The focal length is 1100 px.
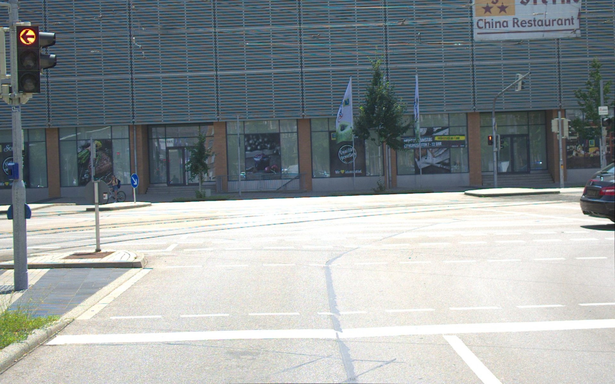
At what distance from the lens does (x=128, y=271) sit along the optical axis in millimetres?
15691

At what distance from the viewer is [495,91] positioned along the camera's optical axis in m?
68.5

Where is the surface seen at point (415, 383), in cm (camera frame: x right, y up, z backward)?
(79, -139, -782)

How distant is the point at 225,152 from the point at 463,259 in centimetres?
5328

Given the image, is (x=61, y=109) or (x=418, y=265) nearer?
(x=418, y=265)

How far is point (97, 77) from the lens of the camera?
69.4m

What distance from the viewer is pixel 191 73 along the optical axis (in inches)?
2723

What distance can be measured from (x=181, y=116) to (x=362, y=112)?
11.4 metres

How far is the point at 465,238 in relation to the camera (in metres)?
21.0

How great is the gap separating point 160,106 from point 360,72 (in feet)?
42.0

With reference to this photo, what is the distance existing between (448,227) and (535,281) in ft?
31.6

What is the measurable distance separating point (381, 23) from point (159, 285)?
56.4 m

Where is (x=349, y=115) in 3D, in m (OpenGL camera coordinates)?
(2.67, 4.43, -67.17)

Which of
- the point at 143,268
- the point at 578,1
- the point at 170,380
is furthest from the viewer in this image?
the point at 578,1

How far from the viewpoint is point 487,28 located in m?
68.4

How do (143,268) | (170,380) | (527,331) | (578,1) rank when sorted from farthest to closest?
(578,1) > (143,268) > (527,331) > (170,380)

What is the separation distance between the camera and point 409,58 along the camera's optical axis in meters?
68.6

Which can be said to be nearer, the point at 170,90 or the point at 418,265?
the point at 418,265

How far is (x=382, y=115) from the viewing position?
6035cm

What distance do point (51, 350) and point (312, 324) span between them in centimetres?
261

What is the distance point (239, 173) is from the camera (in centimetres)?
6987

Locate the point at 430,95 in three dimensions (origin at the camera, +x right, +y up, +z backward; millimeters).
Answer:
(7795, 5749, -68684)

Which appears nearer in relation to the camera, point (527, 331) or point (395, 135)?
point (527, 331)
